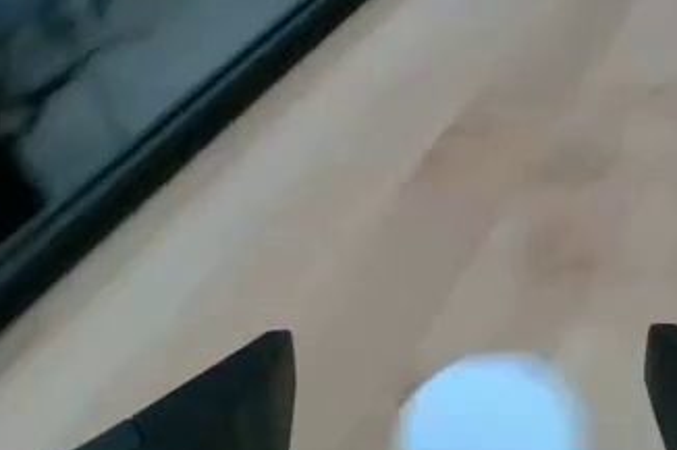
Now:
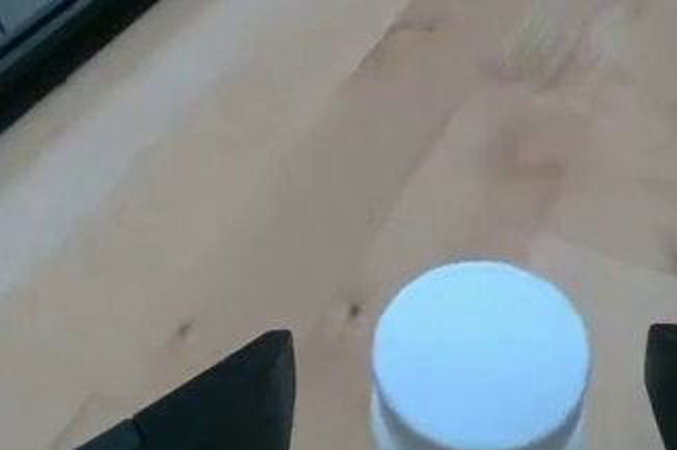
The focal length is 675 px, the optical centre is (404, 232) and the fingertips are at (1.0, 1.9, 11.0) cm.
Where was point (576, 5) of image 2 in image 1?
[618, 104]
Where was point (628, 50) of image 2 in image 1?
[666, 147]
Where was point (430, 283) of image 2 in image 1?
[454, 374]
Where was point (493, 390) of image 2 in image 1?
out of view
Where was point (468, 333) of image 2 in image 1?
[479, 421]
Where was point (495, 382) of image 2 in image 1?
out of view
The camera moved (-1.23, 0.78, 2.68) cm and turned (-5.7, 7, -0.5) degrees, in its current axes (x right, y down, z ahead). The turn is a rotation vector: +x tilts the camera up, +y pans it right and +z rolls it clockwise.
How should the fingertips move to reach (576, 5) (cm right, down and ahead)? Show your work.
In image 1: (618, 104)
Lens distortion: small
Corrected for the turn = (618, 104) rotated by (5.7, -7, 0.5) degrees = (535, 39)
Parallax in x = 535 - 576 = -41 px
Pixels from centre = 535 - 404 = 131 px
Depth = (focal length * move right - pixels from centre * move ahead) / parallax = (675 * (-1.23) - 131 * 2.68) / (-41) = (-830.25 - 351.08) / (-41) = -1181.33 / (-41) = 28.8 cm
Right of the camera = (x - centre x) * depth / focal length = (576 - 404) * 28.8 / 675 = 7.3 cm
Down from the camera = (y - centre y) * depth / focal length = (5 - 232) * 28.8 / 675 = -9.7 cm
From the fingertips = (right, down, depth) - fingertips = (7.3, -9.7, 28.8) - (1.0, 1.9, 11.0) = (6.3, -11.6, 17.8) cm
Between the fingers? no
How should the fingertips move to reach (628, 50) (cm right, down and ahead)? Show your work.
In image 1: (666, 147)
Lens distortion: small
Corrected for the turn = (666, 147) rotated by (5.7, -7, 0.5) degrees = (579, 84)
Parallax in x = 579 - 628 = -49 px
Pixels from centre = 579 - 404 = 175 px
Depth = (focal length * move right - pixels from centre * move ahead) / parallax = (675 * (-1.23) - 175 * 2.68) / (-49) = (-830.25 - 469) / (-49) = -1299.25 / (-49) = 26.5 cm
Right of the camera = (x - centre x) * depth / focal length = (628 - 404) * 26.5 / 675 = 8.8 cm
Down from the camera = (y - centre y) * depth / focal length = (50 - 232) * 26.5 / 675 = -7.1 cm
From the fingertips = (right, down, depth) - fingertips = (8.8, -7.1, 26.5) - (1.0, 1.9, 11.0) = (7.8, -9.0, 15.5) cm
Between the fingers? no
